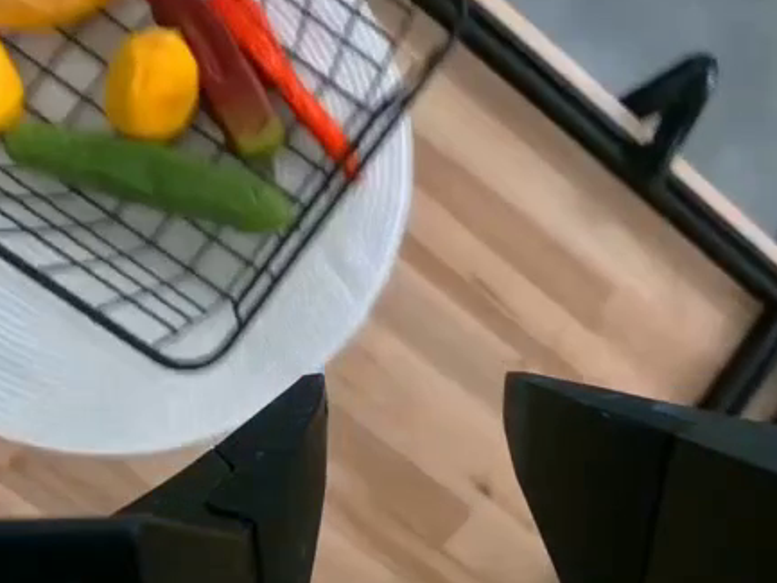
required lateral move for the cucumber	Left
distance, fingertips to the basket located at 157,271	29.9 centimetres
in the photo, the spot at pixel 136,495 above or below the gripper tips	Below
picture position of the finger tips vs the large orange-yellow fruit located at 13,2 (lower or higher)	Lower
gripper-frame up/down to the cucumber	0.7 centimetres up
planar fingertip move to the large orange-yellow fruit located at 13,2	20.8 centimetres to the left and 9.7 centimetres up
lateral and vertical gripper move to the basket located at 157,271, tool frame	14.4 centimetres to the left and 5.8 centimetres down
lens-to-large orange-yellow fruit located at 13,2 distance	32.2 centimetres
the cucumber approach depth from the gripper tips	24.1 centimetres
